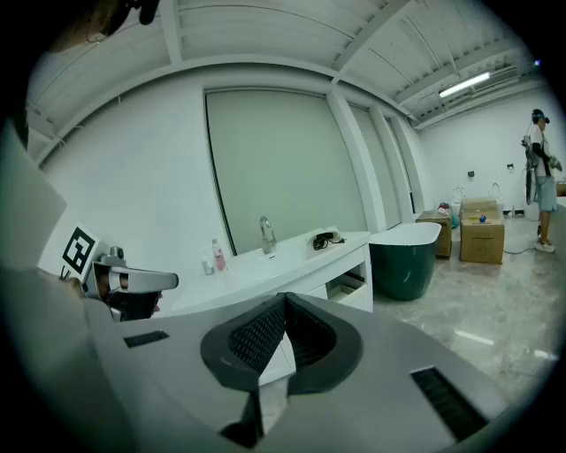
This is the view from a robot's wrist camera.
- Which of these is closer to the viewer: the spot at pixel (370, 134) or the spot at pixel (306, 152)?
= spot at pixel (306, 152)
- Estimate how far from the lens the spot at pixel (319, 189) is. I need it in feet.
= 4.4
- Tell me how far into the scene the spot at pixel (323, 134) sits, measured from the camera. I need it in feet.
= 4.6
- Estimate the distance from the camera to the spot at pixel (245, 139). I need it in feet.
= 3.6
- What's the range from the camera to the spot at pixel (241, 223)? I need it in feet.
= 3.6
